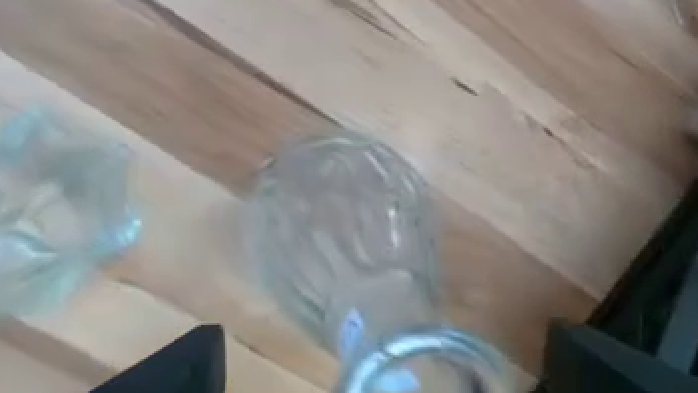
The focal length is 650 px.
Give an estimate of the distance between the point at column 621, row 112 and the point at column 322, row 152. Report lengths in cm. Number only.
12.1
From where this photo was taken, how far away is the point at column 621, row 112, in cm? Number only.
26.4
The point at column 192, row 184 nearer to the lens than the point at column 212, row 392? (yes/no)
No.
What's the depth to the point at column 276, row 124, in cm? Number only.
24.4
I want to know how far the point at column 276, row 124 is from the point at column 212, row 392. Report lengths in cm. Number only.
15.9
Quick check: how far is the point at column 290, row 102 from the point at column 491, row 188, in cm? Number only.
8.8
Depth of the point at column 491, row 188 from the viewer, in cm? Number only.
26.3
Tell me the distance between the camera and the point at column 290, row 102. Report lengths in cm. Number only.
24.3
